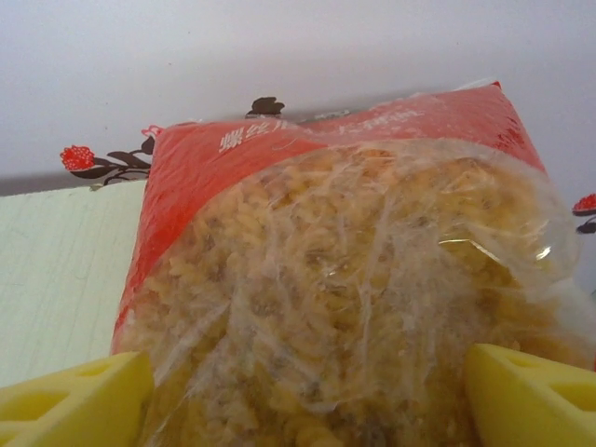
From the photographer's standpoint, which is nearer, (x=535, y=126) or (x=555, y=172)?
(x=535, y=126)

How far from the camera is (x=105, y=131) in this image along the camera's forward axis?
28.6 cm

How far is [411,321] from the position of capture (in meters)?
0.090

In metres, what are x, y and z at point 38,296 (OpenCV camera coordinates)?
(-0.109, 0.030, 0.149)

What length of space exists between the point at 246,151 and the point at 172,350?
0.227 ft

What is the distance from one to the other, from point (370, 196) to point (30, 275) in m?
0.151

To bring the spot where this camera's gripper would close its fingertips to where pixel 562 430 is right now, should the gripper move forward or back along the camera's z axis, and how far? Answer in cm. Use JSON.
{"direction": "back", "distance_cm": 3.3}

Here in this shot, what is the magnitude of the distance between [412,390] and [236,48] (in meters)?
0.234

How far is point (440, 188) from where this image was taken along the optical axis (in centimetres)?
10.6

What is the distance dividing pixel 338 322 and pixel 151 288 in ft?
0.184

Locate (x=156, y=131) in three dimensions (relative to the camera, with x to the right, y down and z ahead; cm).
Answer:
(-11.4, -7.3, 28.7)

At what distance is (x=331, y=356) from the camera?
0.086 meters

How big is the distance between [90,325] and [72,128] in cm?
20.9

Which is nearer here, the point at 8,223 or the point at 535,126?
the point at 8,223

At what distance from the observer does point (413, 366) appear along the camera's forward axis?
3.41 inches

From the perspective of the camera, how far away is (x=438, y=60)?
250 mm

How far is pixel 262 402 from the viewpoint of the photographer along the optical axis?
80mm

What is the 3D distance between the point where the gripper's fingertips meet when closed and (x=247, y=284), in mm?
26

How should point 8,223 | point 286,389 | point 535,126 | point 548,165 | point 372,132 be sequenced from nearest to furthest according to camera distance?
1. point 286,389
2. point 372,132
3. point 8,223
4. point 535,126
5. point 548,165

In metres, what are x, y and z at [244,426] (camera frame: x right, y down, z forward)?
(-0.012, 0.044, 0.079)

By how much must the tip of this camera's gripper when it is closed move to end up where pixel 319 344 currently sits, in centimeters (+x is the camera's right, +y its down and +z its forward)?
(0.3, -0.8, -0.6)

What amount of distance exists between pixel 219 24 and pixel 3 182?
24.8cm

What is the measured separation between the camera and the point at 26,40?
23.7 centimetres

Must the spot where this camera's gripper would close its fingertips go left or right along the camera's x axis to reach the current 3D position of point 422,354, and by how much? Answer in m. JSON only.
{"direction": "right", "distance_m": 0.028}

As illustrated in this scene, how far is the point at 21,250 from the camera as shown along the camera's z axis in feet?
0.545

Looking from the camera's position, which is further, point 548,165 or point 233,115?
point 548,165

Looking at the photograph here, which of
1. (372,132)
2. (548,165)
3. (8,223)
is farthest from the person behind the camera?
(548,165)
